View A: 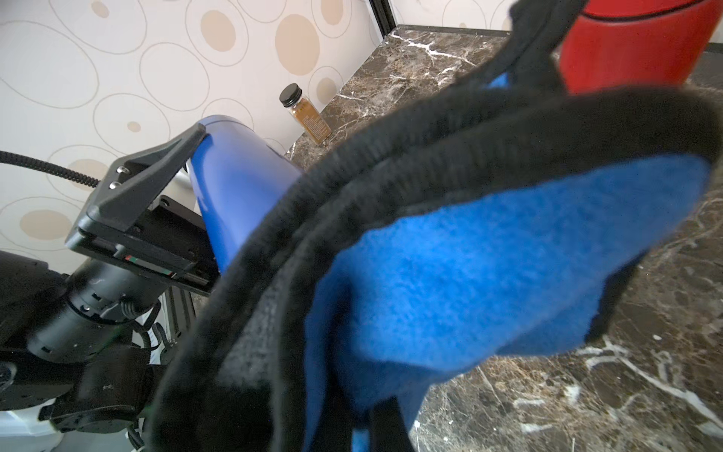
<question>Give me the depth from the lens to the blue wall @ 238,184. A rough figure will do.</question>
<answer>133 millimeters</answer>
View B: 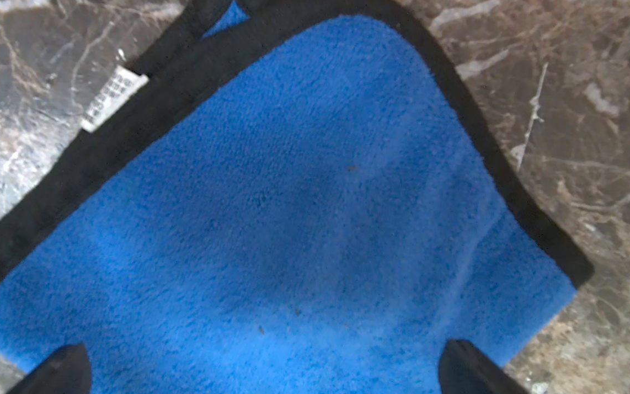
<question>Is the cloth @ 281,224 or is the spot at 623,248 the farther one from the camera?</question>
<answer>the spot at 623,248</answer>
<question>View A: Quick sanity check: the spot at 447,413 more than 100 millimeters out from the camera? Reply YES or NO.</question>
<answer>YES</answer>
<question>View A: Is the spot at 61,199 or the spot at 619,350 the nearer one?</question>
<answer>the spot at 619,350</answer>
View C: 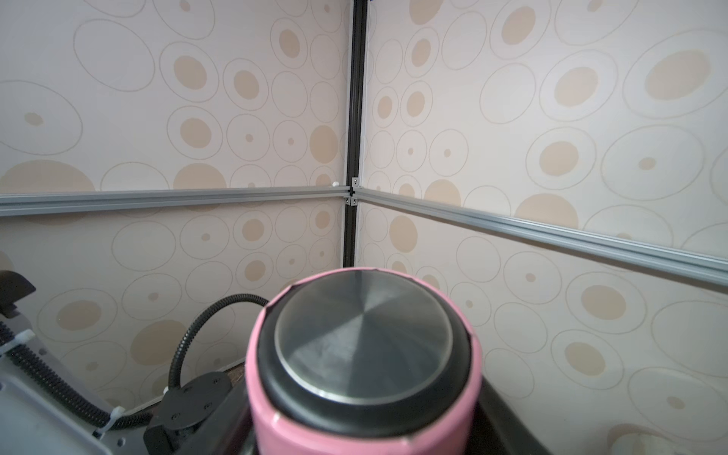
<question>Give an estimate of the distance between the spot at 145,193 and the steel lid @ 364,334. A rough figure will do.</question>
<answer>617 millimeters</answer>
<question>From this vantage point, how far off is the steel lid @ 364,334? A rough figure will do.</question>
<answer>70 millimeters</answer>
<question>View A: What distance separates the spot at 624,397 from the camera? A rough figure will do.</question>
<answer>199 millimeters</answer>
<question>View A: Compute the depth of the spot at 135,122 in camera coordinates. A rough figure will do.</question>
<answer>461 millimeters</answer>
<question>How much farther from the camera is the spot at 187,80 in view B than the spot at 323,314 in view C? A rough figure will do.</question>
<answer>26 millimeters</answer>
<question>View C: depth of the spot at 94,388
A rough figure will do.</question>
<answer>536 millimeters</answer>
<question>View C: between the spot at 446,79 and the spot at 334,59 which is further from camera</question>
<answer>the spot at 334,59</answer>
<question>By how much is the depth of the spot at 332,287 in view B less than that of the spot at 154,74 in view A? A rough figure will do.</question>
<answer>320 millimeters</answer>
